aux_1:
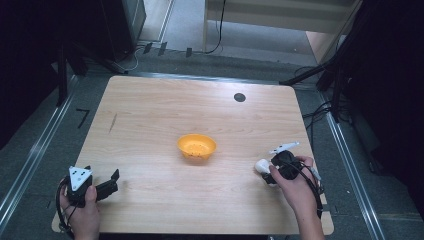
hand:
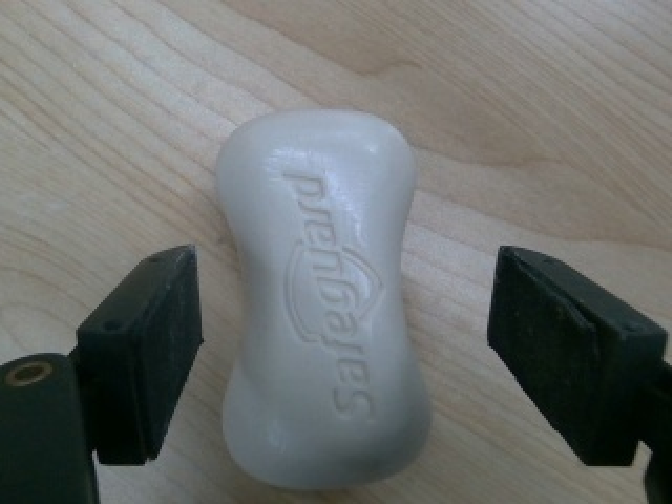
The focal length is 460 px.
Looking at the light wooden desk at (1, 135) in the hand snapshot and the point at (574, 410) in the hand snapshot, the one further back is the light wooden desk at (1, 135) in the hand snapshot.
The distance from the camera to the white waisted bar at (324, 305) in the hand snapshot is 10 centimeters.
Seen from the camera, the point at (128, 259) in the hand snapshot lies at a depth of 13 centimeters.
